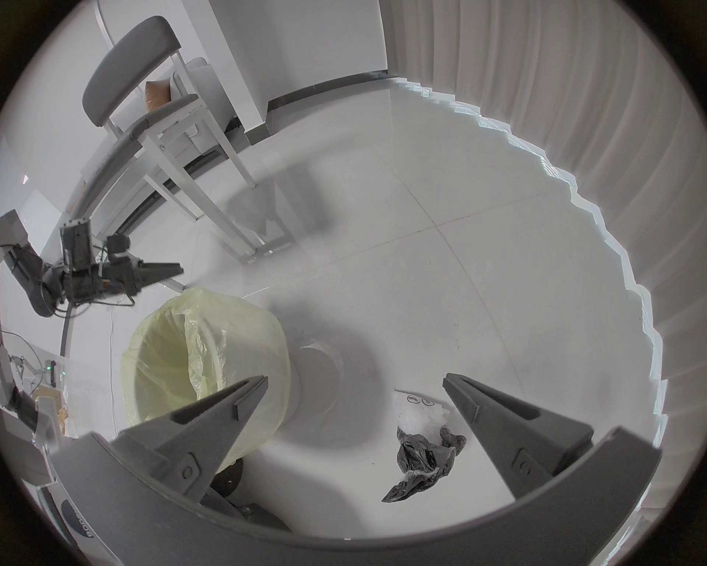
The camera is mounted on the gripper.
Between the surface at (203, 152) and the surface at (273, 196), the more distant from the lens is the surface at (203, 152).
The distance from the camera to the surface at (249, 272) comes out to 51cm.
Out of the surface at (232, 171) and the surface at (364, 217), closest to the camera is the surface at (364, 217).
